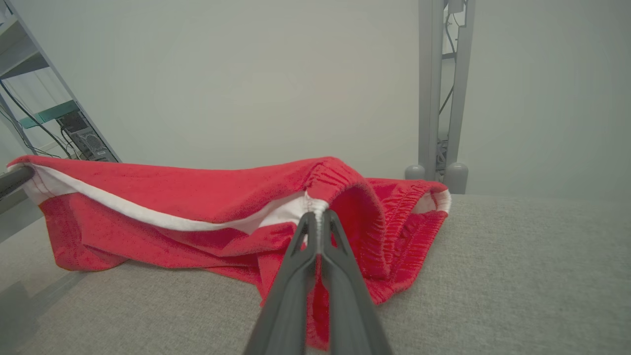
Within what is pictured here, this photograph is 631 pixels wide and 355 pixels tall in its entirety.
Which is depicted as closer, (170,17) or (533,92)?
(533,92)

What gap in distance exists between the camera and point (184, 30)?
52.4 centimetres

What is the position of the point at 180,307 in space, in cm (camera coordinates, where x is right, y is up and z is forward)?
(-10.6, -8.6, 18.8)

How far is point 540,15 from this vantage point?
1.006ft

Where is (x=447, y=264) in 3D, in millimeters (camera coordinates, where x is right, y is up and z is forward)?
(91, -46, 163)

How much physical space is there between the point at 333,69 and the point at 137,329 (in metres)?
0.47

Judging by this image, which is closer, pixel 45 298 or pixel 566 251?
pixel 566 251

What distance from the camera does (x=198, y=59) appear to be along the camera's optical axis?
553mm

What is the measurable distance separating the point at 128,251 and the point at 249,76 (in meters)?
0.45

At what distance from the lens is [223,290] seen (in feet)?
0.63

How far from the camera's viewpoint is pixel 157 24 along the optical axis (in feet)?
1.77

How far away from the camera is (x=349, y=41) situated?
42.0 cm

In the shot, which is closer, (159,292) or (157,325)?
(157,325)

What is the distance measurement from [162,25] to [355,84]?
0.46 meters

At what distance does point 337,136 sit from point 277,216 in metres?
0.43

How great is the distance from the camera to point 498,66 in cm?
36.1

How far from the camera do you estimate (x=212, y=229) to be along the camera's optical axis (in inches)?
5.98
